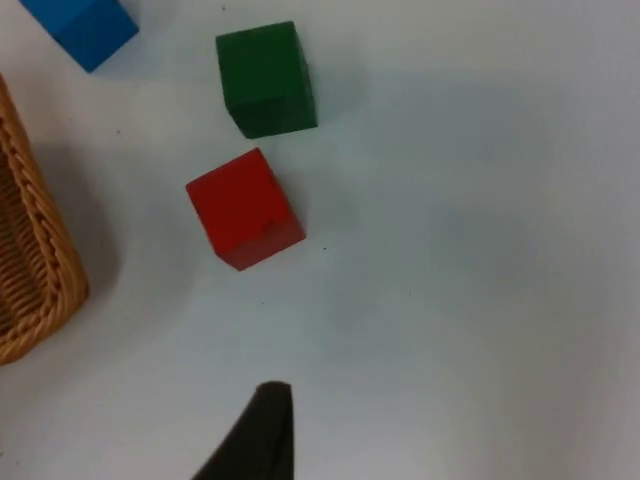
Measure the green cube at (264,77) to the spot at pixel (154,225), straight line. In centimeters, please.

12.4 cm

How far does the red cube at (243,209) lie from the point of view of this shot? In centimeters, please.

34.9 cm

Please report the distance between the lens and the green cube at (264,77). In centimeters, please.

36.9 cm

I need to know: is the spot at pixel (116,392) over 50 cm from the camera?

no

